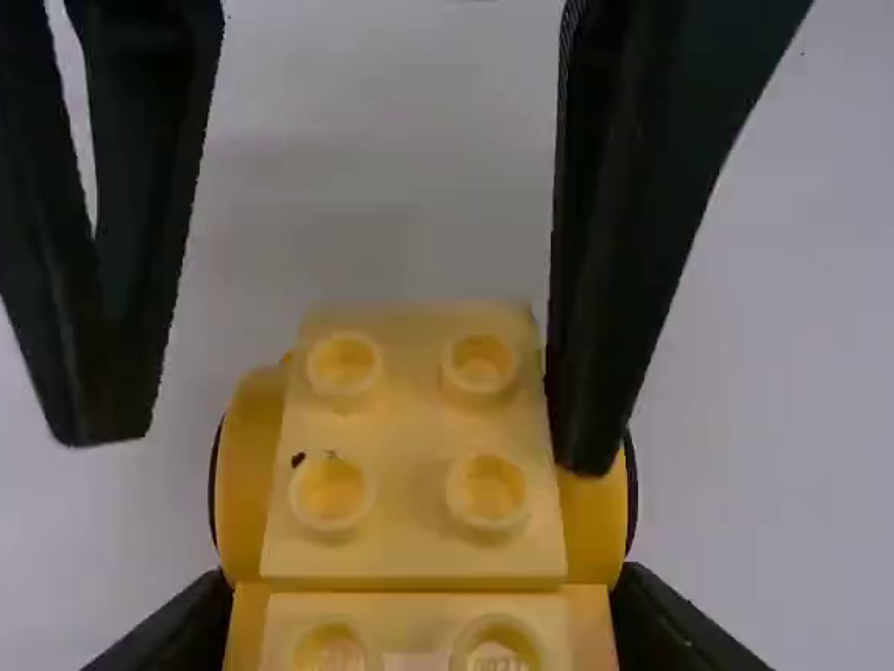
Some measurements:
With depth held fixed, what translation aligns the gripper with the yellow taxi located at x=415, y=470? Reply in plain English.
Needs 0.1 centimetres to the left and 3.2 centimetres up to point at the yellow taxi located at x=415, y=470.

